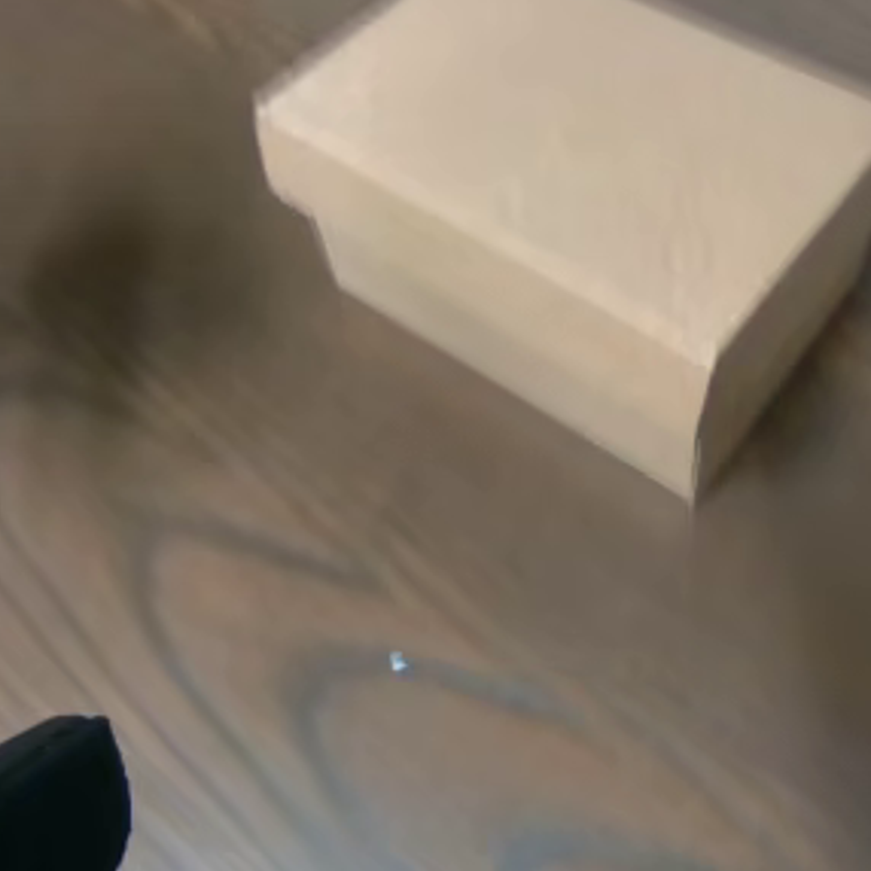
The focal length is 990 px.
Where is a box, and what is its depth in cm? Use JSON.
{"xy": [589, 181], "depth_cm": 33.5}
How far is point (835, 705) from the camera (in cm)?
34.7
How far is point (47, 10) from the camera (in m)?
0.56
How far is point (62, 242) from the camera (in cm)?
47.4
